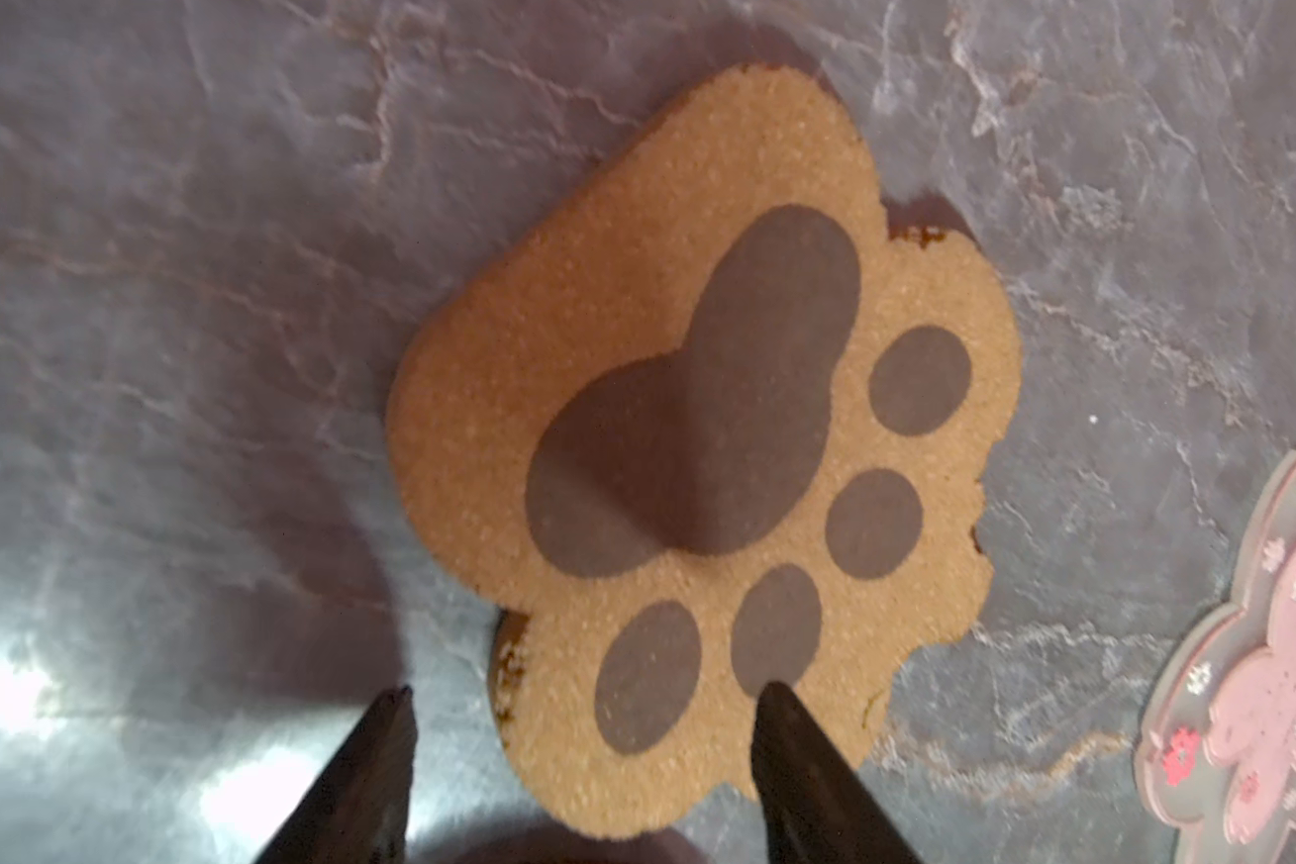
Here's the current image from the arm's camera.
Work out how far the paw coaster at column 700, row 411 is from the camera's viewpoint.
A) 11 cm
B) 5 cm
A
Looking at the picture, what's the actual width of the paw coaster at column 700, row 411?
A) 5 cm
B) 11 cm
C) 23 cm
B
